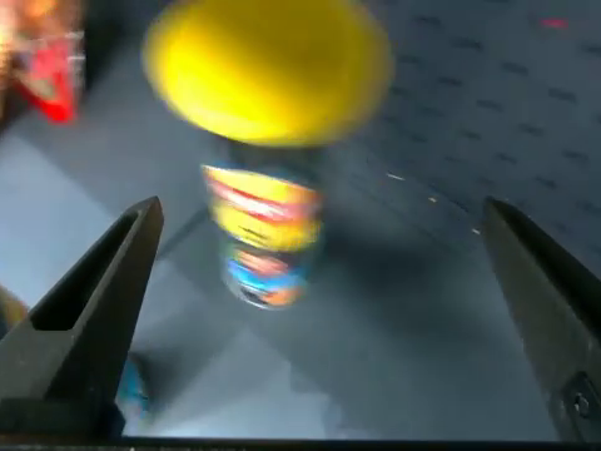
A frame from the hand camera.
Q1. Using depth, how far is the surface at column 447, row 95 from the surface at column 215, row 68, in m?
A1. 0.167 m

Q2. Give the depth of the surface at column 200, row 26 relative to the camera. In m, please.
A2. 0.142 m

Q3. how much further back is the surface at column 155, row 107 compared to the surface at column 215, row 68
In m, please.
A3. 0.263 m

